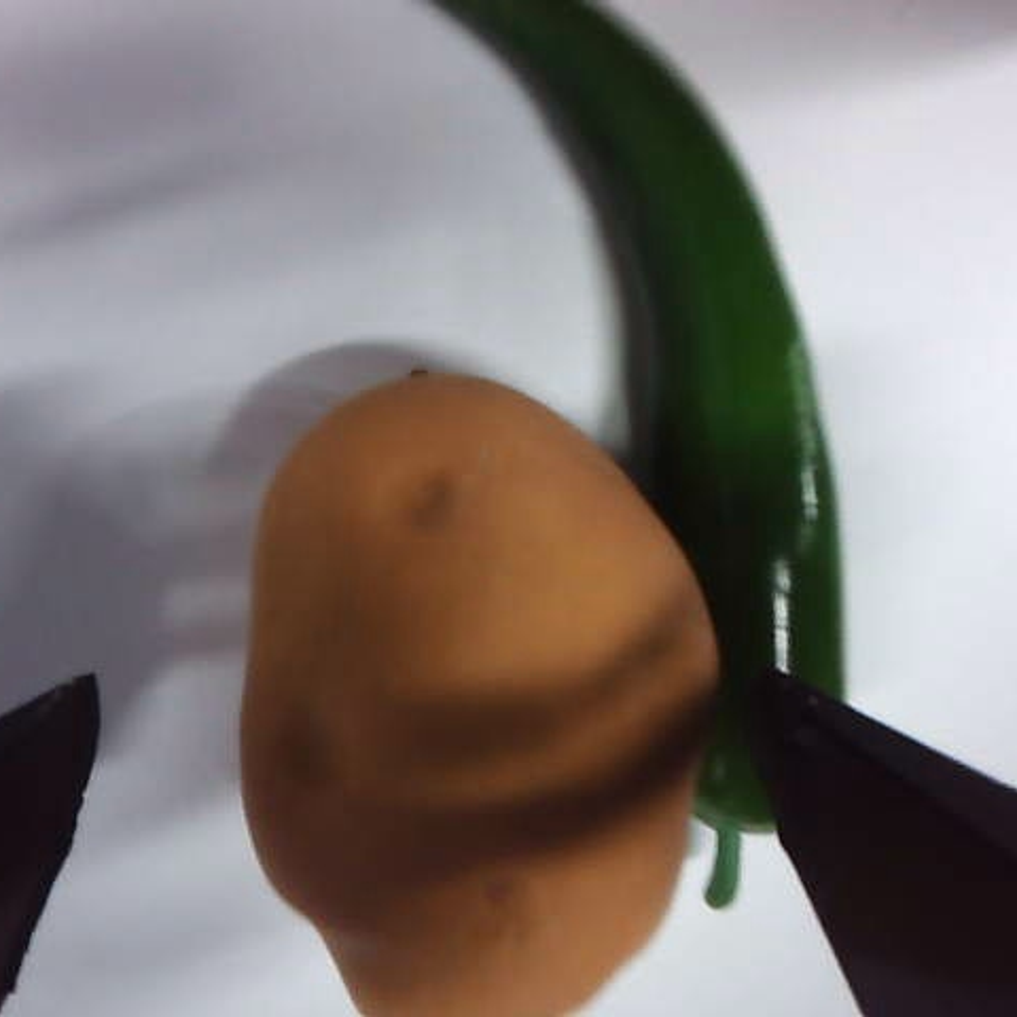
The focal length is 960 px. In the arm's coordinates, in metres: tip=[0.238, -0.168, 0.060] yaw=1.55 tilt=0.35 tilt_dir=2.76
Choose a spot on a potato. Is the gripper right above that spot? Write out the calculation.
Potato: pixel (475, 702)
Where the gripper would land: (426, 704)
Offset right in the image ~ 0.004 m
Offset up in the image ~ 0.004 m
Image right, in the arm's axes = (cos(yaw), sin(yaw)) = (cos(1.55), sin(1.55)) = (0.021, 1.000)
Image up, in the arm's axes = (-sin(yaw), cos(yaw)) = (-1.000, 0.021)
Move = offset right * image right + offset up * image up = 0.004 * (0.021, 1.000) + 0.004 * (-1.000, 0.021) = (-0.004, 0.004) m
New position = tip + move = (0.238, -0.168) + (-0.004, 0.004) = (0.234, -0.164) m
Distance to move = sqrt((-0.004)**2 + 0.004**2) = 0.006 m
Lined up (within 0.02 m)? 0.006 < 0.02, so yes
